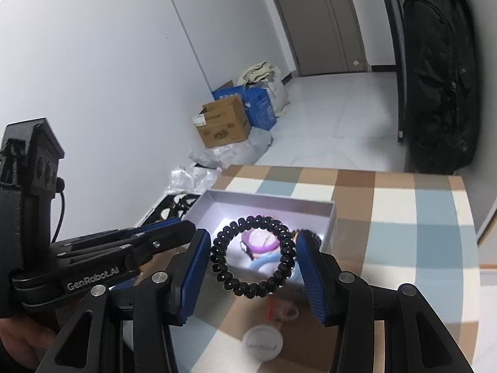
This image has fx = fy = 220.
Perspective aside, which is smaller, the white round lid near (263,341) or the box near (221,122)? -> white round lid
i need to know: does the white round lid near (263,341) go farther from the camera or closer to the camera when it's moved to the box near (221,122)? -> farther
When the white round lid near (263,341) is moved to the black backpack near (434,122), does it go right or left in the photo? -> right
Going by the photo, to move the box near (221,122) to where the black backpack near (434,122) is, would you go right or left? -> right
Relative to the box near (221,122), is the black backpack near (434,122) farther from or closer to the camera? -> closer
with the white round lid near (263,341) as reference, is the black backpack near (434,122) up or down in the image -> up
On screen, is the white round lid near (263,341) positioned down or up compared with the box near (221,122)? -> down
